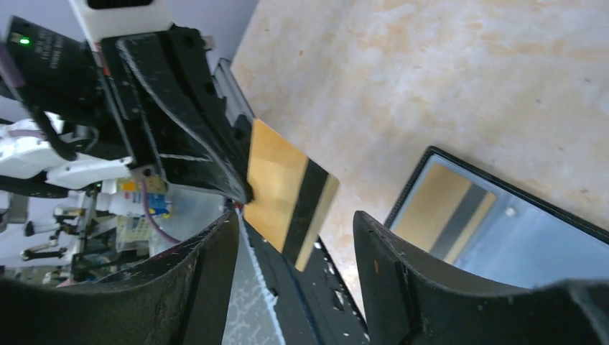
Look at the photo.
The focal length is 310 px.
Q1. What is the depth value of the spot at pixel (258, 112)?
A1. I'd say 51.3 centimetres.

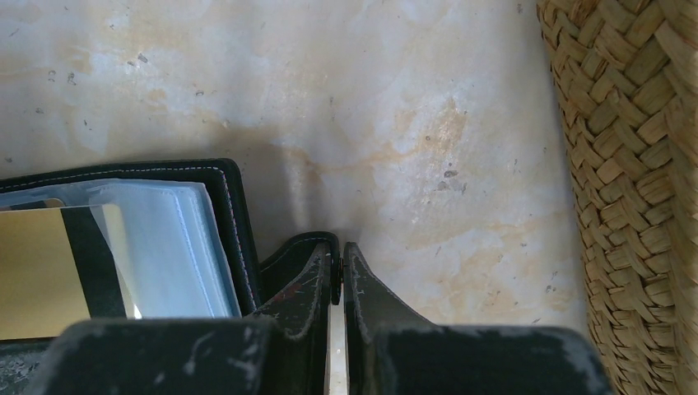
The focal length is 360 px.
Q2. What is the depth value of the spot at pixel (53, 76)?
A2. I'd say 12.8 centimetres.

